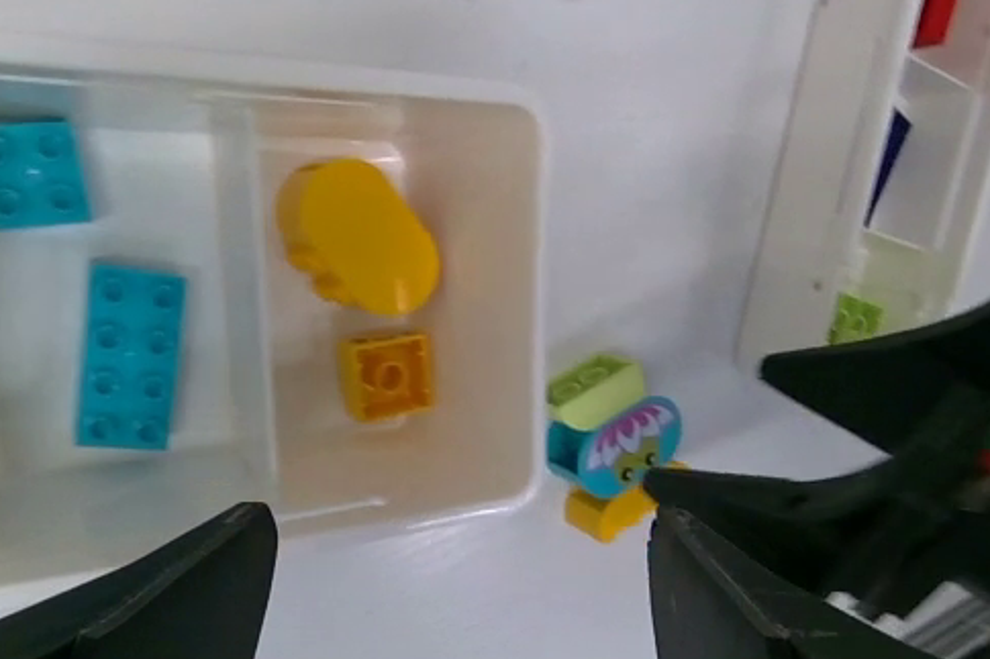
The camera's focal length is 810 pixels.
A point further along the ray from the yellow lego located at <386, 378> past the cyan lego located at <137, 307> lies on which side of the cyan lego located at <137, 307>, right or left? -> left
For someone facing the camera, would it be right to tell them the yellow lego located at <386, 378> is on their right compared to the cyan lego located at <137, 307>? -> no
